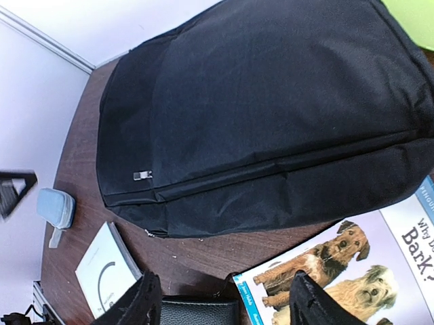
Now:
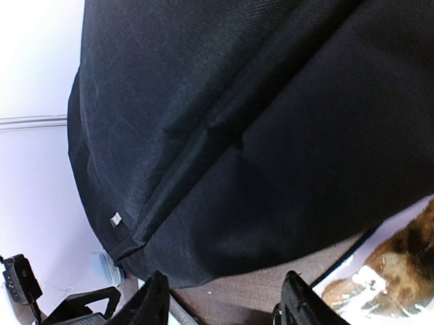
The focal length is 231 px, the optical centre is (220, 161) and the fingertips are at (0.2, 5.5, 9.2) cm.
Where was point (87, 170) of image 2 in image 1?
[129, 119]
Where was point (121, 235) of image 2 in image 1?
[136, 188]
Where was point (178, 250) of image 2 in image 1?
[209, 211]
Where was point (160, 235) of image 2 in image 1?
[194, 199]
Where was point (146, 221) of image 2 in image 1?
[186, 187]
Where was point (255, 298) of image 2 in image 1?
[214, 267]
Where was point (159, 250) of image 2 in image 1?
[187, 208]
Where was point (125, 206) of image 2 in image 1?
[171, 169]
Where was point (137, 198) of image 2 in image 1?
[197, 172]
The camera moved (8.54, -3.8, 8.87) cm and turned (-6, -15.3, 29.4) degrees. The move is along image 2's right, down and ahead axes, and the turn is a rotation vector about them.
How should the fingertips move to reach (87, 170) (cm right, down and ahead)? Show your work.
Match in image 1: (129, 119)
Lens distortion: too large to triangulate
Depth by eye ≈ 23.2 cm
Right of the camera ≈ -15.2 cm
Down from the camera ≈ 1.1 cm
Offset = (right, down, depth) - fingertips = (-15.2, 1.1, 23.2) - (0.2, 5.5, 9.2) = (-15.4, -4.4, 14.0) cm
Between the fingers? no
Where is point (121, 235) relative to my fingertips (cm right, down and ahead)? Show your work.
Match in image 1: (136, 188)
Lens distortion: too large to triangulate
Depth by eye ≈ 18.3 cm
Right of the camera ≈ -8.7 cm
Down from the camera ≈ 6.5 cm
Offset = (right, down, depth) - fingertips = (-8.7, 6.5, 18.3) - (0.2, 5.5, 9.2) = (-8.9, 1.0, 9.1) cm
Between the fingers? no
